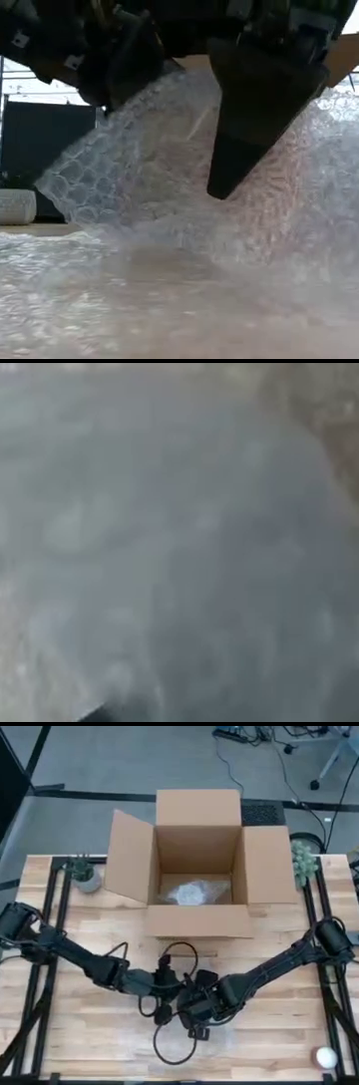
Q1. For this image, determine the depth of the spot at pixel (6, 600).
A1. 16.7 cm

Q2. Tell me the distance from the camera to the spot at pixel (45, 661).
A2. 16.3 cm

Q3. Is the spot at pixel (2, 715) less than 40 cm from the camera?
A3. Yep

